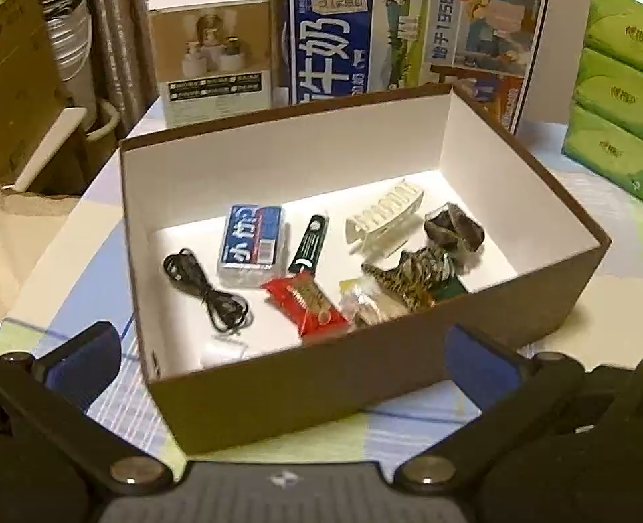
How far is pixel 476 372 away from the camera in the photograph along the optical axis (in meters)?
0.116

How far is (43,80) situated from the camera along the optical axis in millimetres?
1131

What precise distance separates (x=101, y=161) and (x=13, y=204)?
2.095ft

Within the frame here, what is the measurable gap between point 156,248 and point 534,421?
1.478 feet

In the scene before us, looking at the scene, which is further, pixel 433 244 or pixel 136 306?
pixel 433 244

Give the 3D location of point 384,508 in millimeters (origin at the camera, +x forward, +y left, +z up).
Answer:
(58, -8, -32)

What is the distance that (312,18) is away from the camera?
0.488 metres

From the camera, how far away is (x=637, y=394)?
77mm

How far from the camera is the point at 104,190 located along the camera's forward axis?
21.02 inches

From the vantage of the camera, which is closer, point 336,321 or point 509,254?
point 336,321

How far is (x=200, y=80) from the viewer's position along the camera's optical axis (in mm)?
529

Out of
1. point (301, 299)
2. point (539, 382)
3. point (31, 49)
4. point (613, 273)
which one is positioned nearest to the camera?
point (539, 382)

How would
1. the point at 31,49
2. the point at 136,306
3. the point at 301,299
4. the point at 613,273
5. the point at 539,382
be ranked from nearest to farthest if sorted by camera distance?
the point at 539,382
the point at 136,306
the point at 301,299
the point at 613,273
the point at 31,49

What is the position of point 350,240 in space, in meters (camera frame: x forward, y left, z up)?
(0.470, -0.028, 0.020)

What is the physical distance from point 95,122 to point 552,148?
58.06 inches

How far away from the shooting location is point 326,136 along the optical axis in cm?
48.0

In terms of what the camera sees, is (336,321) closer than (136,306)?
No

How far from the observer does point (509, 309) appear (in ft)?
1.115

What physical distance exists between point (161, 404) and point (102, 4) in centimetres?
149.1

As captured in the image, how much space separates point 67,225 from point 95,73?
1222 millimetres

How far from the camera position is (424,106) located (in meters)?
0.493

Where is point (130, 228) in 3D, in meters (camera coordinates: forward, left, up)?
(0.366, 0.147, 0.024)

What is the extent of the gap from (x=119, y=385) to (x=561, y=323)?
0.386m
